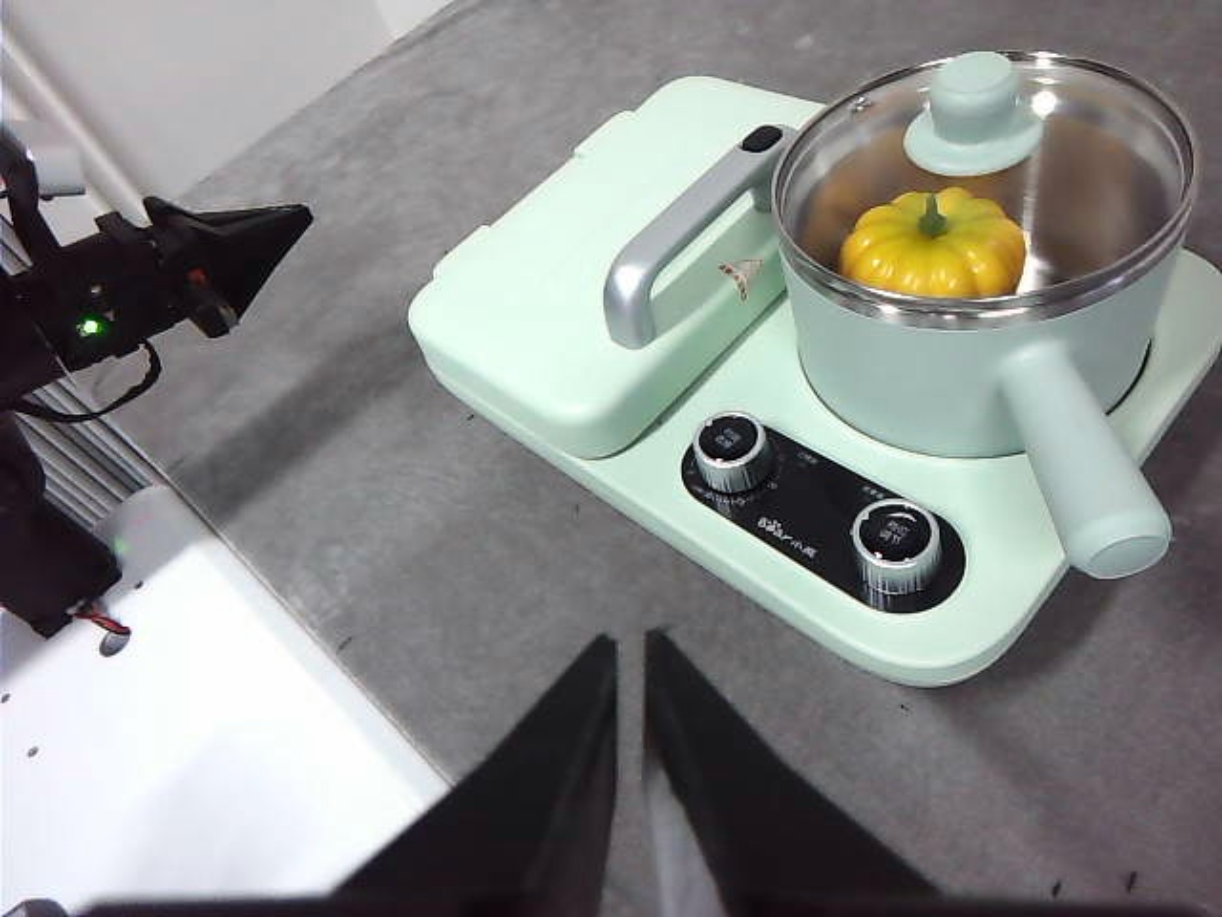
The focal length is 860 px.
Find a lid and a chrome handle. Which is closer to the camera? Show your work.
Lid: at (1058, 138), depth ~ 36.1 cm
Chrome handle: at (745, 170), depth ~ 41.5 cm
Comparison: 36.1 < 41.5
Closer: lid
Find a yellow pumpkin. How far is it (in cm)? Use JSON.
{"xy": [948, 243], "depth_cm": 37.9}
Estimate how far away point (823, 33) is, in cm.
70.5
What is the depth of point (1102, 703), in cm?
34.8
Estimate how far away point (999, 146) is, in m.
0.323
